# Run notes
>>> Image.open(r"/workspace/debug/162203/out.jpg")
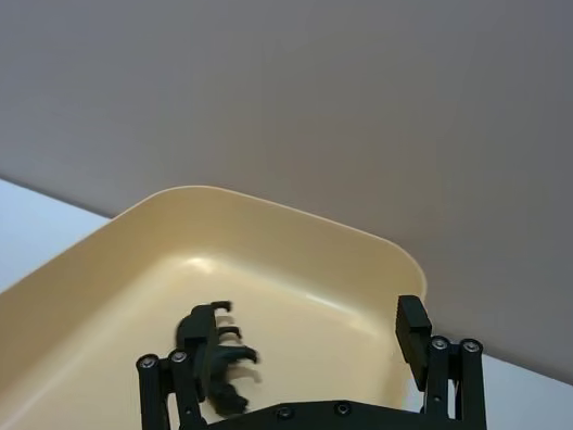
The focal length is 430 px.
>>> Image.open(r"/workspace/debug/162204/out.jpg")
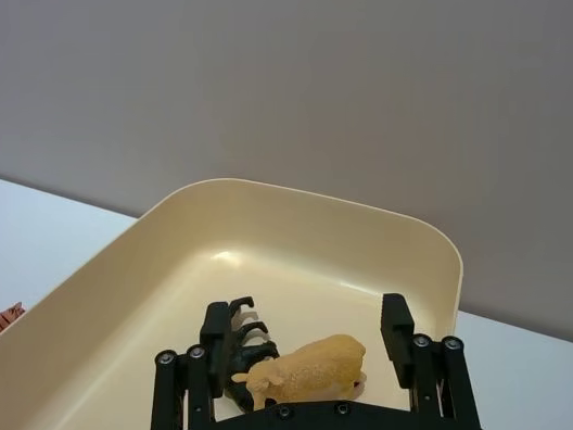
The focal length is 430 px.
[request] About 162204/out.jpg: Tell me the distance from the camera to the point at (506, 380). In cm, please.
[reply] around 30.2 cm
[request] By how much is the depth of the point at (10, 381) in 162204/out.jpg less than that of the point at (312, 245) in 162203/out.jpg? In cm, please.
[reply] 11.2 cm
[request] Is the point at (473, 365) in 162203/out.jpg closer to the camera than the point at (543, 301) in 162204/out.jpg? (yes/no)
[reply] yes
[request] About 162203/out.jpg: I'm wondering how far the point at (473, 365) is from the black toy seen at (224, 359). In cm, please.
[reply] around 21.1 cm
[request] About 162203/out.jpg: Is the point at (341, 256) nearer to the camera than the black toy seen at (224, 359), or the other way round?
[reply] the black toy seen at (224, 359)
